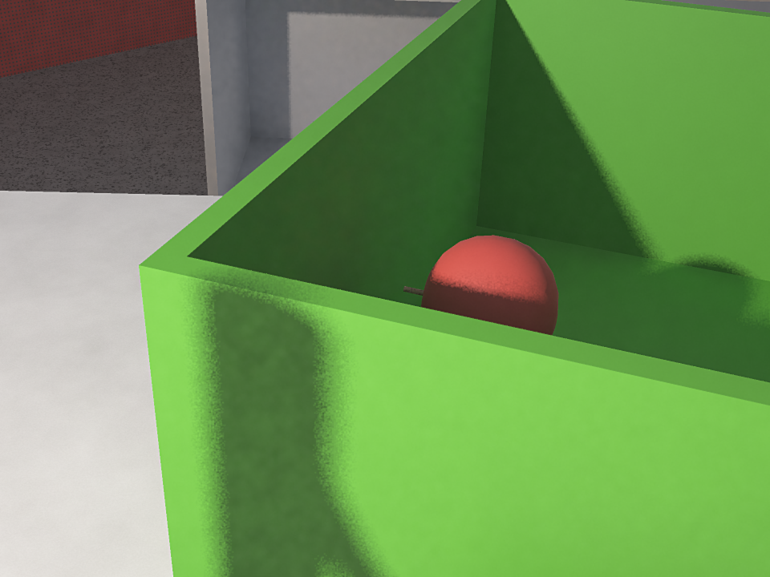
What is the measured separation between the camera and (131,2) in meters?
3.95

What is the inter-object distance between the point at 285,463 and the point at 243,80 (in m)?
1.23

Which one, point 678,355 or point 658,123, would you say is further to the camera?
point 658,123

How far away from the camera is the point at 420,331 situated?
0.885ft

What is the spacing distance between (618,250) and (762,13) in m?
0.17

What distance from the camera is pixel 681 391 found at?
0.25m

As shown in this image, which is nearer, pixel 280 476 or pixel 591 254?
pixel 280 476

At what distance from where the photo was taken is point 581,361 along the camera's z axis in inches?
10.14

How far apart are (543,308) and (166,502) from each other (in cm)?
16.7

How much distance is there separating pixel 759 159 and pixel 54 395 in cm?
43.4

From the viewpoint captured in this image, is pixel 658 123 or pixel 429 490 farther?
pixel 658 123

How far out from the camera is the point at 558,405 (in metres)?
0.27

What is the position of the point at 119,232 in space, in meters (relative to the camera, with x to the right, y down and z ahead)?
(-0.182, -0.038, 0.674)

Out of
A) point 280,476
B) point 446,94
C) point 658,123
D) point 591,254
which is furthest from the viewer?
point 591,254

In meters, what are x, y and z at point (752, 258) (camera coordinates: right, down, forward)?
(0.238, -0.019, 0.635)

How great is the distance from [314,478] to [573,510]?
0.08 m

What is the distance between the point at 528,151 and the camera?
653 millimetres

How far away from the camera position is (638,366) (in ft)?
0.84

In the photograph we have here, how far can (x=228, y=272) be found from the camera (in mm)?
292

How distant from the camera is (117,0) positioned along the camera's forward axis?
12.824 feet

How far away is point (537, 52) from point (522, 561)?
401mm

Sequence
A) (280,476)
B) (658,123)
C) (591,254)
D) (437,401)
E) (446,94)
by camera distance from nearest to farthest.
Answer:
(437,401), (280,476), (446,94), (658,123), (591,254)

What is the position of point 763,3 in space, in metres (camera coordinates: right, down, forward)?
(0.442, -0.332, 1.145)
